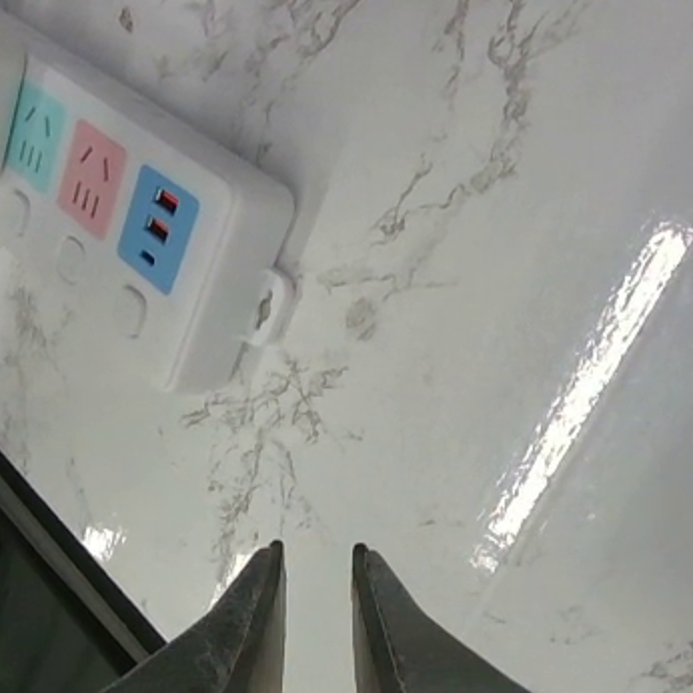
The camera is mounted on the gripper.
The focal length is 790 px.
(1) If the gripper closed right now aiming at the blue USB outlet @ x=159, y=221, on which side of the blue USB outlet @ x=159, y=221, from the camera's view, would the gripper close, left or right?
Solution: right
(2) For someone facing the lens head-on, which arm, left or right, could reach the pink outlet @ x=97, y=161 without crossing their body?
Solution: right
